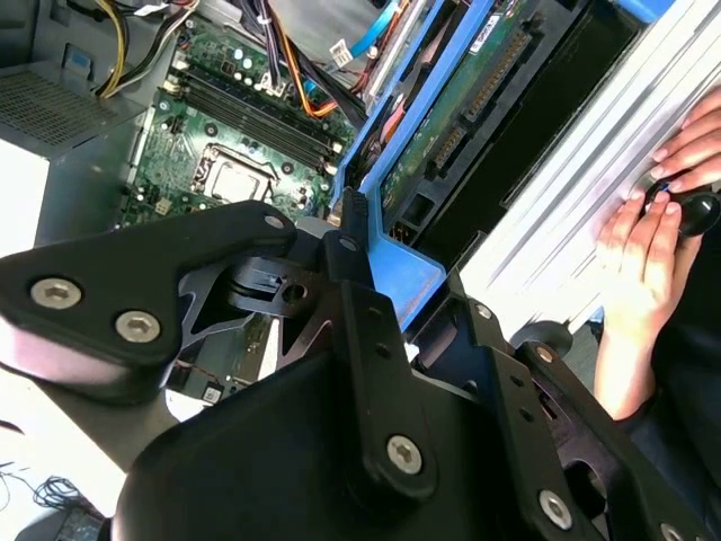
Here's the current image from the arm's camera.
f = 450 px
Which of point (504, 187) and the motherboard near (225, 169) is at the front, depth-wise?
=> Point (504, 187).
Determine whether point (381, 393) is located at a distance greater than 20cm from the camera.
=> No.
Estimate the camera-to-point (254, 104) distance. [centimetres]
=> 38.2cm.
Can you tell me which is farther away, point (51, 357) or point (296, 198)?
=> Point (296, 198).
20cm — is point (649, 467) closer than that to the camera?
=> Yes.
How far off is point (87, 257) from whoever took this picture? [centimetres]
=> 7.3cm.
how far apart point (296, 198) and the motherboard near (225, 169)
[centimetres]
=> 7.1cm.
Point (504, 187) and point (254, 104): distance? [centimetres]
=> 30.8cm.
